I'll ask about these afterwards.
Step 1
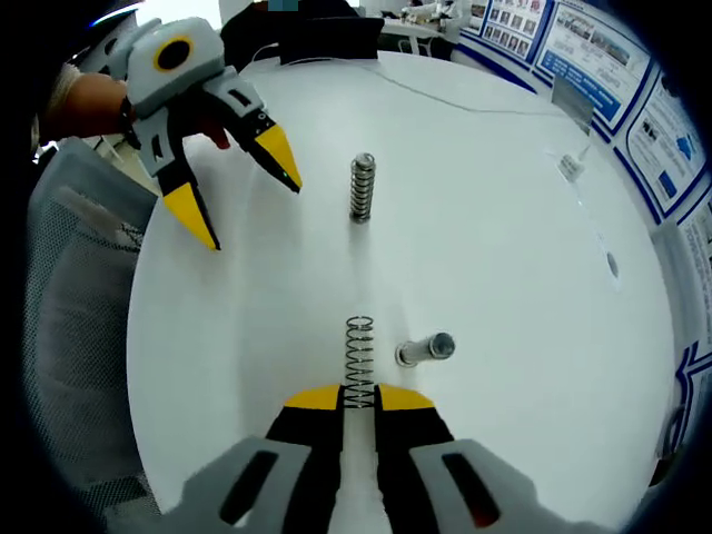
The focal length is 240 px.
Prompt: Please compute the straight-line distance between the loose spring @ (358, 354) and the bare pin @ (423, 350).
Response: 54 millimeters.

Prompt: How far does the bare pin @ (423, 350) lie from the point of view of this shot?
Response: 96 millimeters.

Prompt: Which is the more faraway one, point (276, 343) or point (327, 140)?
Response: Point (327, 140).

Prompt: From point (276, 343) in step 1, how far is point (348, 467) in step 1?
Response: 94 millimeters.

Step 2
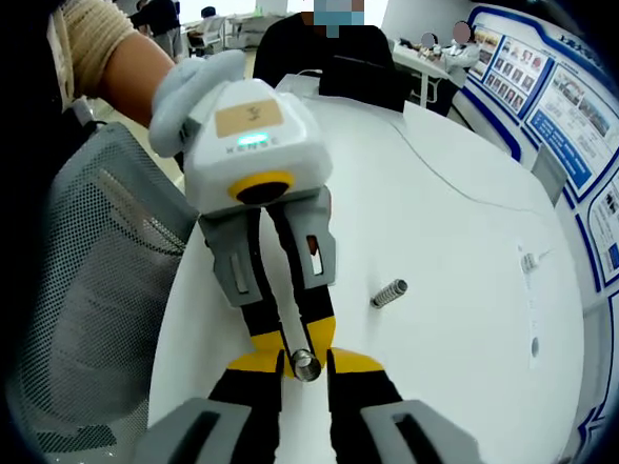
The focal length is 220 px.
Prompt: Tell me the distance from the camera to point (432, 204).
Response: 318 millimeters.

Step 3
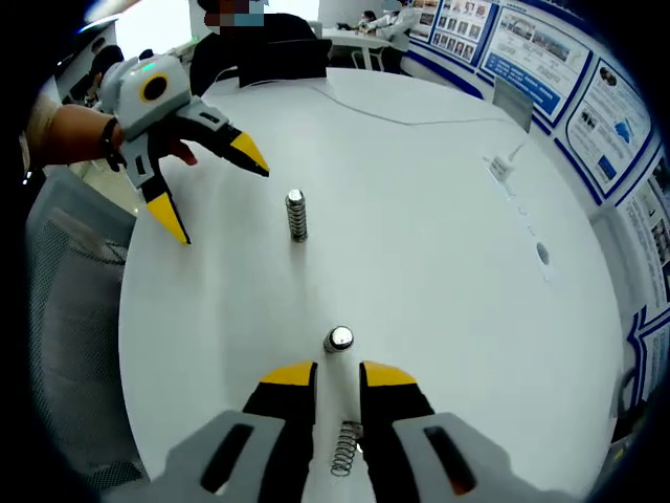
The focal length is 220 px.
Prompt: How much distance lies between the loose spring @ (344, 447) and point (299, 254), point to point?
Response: 175 millimeters.

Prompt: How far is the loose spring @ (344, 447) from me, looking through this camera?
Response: 127 millimeters.

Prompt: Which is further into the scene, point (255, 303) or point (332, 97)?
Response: Point (332, 97).

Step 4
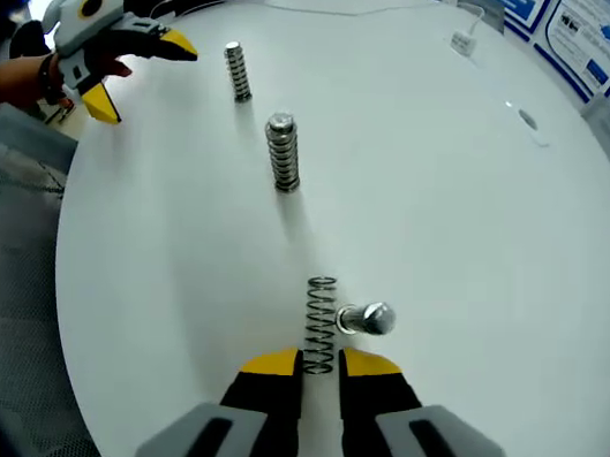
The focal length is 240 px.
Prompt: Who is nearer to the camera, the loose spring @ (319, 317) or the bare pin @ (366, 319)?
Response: The bare pin.

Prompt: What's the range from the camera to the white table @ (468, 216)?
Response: 149 millimeters.

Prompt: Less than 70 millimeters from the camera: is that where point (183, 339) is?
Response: No.

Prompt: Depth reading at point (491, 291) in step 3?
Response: 205 millimeters.

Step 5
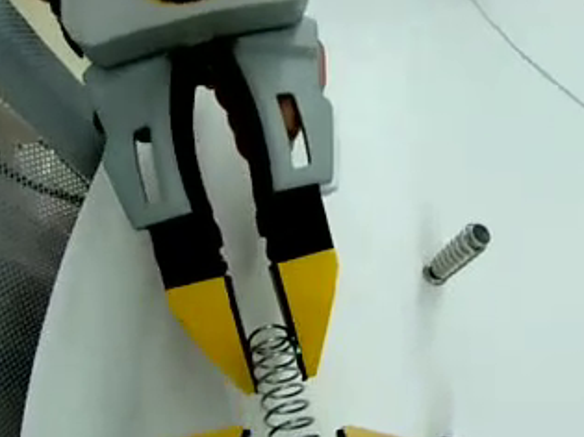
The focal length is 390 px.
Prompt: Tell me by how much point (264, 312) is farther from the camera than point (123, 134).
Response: 84 millimeters.

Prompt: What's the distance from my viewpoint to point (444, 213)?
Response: 242 millimeters.

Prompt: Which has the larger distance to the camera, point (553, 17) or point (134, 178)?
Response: Point (553, 17).

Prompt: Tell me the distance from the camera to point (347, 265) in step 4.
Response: 137 millimeters.

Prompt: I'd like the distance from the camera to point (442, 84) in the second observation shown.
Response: 1520 millimeters.

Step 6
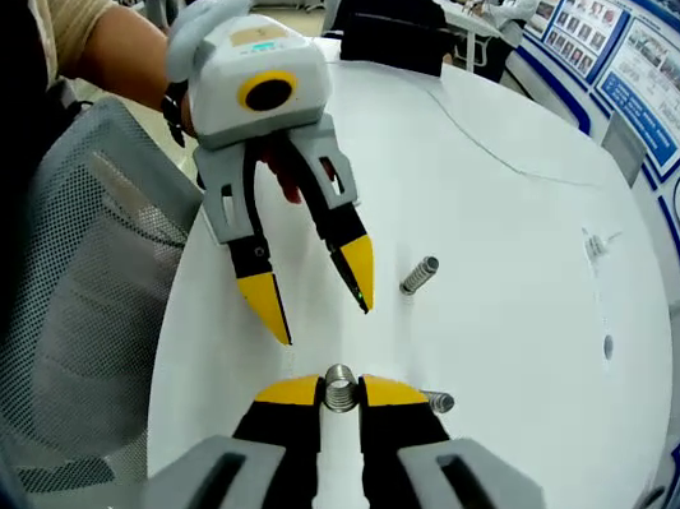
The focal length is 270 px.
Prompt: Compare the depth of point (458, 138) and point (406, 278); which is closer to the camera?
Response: Point (406, 278).

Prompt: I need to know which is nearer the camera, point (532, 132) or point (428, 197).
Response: Point (428, 197).

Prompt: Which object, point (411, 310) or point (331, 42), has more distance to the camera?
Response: Point (331, 42).

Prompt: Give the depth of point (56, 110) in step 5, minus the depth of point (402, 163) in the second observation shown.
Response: -143 millimeters.

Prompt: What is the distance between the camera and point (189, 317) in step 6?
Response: 211 millimeters.

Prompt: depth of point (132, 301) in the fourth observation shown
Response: 127 millimeters.

